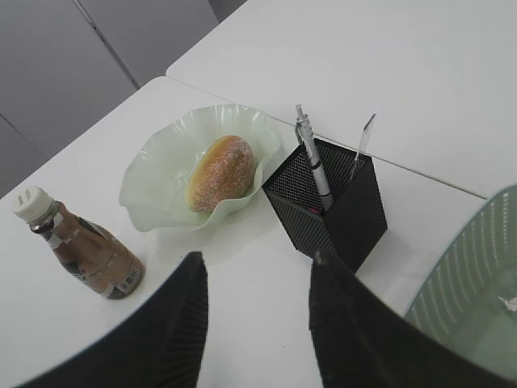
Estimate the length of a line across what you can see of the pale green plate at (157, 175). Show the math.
Real size ≈ 20.5 cm
Opposite edges: (128, 213), (268, 127)
Apparent size = sqrt((268 - 128)^2 + (213 - 127)^2) = 164 px
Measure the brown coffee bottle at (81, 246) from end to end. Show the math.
Real size ≈ 16.4 cm
Opposite edges: (16, 197), (135, 287)
Apparent size = sqrt((135 - 16)^2 + (287 - 197)^2) = 149 px
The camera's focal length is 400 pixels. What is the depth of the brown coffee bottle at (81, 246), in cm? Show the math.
Distance = focal length * real size / apparent size = 400 * 16.4 / 149 = 44.0 cm
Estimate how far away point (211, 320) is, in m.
0.41
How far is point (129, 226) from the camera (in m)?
0.55
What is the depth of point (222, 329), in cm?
40.1
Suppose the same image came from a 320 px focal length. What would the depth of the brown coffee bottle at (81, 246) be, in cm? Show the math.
Distance = focal length * real size / apparent size = 320 * 16.4 / 149 = 35.2 cm
